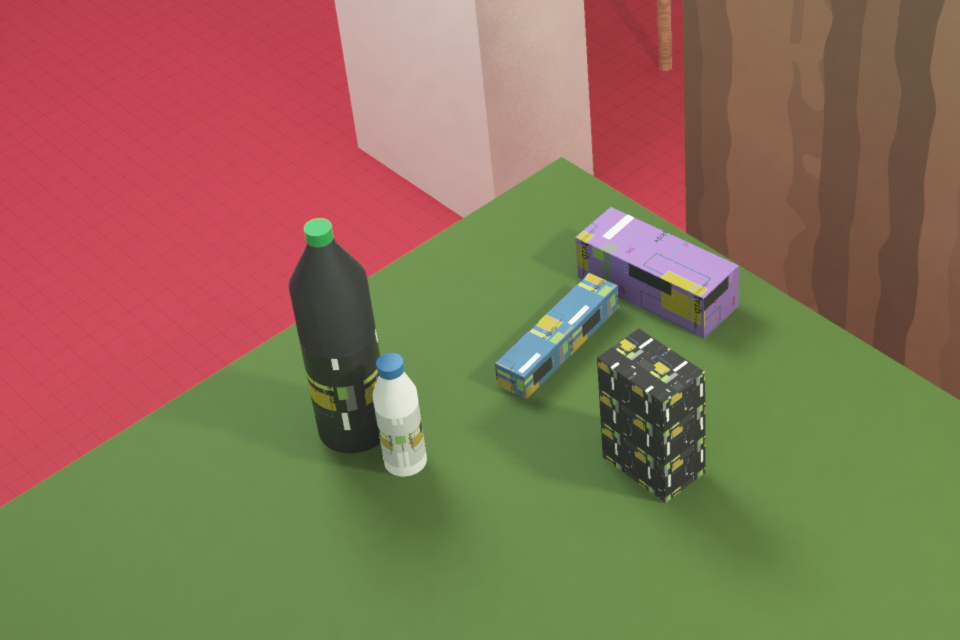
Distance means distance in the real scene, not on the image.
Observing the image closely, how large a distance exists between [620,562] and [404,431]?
0.29m

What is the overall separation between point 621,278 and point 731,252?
545 mm

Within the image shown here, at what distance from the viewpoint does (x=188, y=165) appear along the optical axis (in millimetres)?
3928

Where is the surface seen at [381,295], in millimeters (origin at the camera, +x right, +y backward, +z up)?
(-126, -2424, 31)

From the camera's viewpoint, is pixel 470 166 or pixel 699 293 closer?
pixel 699 293

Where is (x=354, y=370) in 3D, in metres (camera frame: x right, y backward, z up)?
(-0.142, -2.136, -0.057)

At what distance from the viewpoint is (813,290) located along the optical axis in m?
2.75

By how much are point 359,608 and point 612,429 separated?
1.141 feet

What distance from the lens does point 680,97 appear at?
12.980ft

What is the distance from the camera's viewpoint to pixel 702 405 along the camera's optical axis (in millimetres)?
2076

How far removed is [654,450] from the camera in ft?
6.83

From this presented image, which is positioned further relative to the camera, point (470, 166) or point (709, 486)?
point (470, 166)

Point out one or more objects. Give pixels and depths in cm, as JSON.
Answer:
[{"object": "bottle", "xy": [336, 340], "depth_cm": 210.0}]

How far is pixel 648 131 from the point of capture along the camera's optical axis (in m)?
3.88

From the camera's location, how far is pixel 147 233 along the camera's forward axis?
377.4 centimetres

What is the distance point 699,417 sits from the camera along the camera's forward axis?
6.837 ft

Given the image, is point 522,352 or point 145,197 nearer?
point 522,352

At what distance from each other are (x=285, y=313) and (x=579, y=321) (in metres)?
1.35
